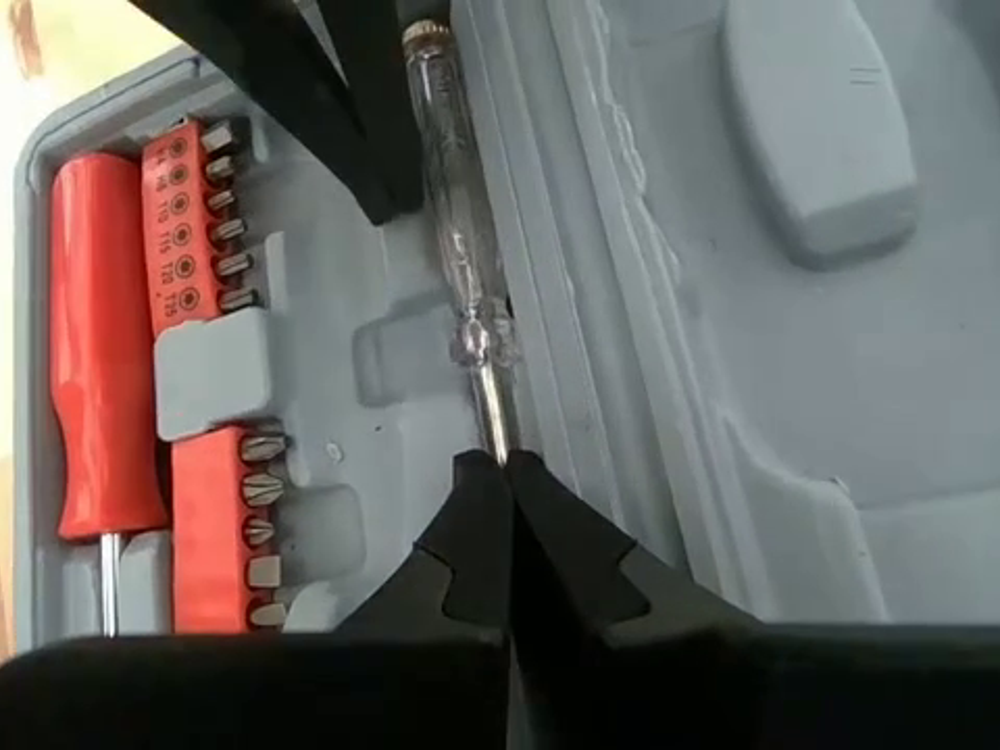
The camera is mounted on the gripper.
How far left/right, up/down and in/out from the fingertips is the red-handled screwdriver? Reply in plain English. 8.7 cm left, 0.7 cm up and 4.6 cm forward to reach the red-handled screwdriver.
How far must the arm move sideways so the gripper is aligned with the grey moulded plastic tool case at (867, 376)? Reply in plain English. For the grey moulded plastic tool case: 6.3 cm right.
Ignoring left-right and up-down, how far ahead of the fingers along the gripper's pointing direction is the grey moulded plastic tool case? Reply in plain English. Around 1.4 cm forward.
Gripper vs the grey moulded plastic tool case in the camera picture: move up or move down to point straight at it? Reply in plain English. Shift up.
